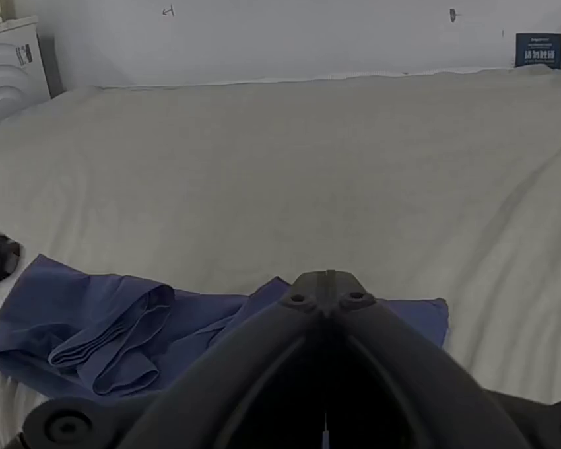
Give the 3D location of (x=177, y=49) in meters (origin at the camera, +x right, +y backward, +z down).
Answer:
(-0.393, -1.237, -0.614)

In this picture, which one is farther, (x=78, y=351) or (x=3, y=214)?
(x=3, y=214)

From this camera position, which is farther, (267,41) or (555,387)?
(267,41)

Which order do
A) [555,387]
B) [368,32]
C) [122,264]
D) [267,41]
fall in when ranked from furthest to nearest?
[267,41], [368,32], [122,264], [555,387]

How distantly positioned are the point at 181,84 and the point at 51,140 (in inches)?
24.24

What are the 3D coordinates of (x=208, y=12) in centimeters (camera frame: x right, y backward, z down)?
(-26.6, -112.8, -70.8)

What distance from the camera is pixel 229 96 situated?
1007 mm

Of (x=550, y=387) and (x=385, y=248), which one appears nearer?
(x=550, y=387)

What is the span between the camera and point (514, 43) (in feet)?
3.119

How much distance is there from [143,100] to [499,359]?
109.1 centimetres

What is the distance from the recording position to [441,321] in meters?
0.303

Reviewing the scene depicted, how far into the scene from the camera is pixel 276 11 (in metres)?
1.078

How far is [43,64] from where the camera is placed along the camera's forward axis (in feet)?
4.292

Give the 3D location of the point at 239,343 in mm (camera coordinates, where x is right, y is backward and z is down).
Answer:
(-10, -86, 28)

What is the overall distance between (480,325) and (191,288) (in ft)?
0.969

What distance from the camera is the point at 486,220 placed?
0.420 meters

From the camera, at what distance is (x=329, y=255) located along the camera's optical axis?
0.427m

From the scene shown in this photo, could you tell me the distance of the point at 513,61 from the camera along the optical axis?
984 millimetres

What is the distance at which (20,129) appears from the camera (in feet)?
3.135

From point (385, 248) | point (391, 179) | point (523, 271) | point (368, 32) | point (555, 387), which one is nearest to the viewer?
point (555, 387)

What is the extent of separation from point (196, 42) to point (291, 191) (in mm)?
938

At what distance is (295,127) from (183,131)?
0.252m

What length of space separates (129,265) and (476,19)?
1.165 meters
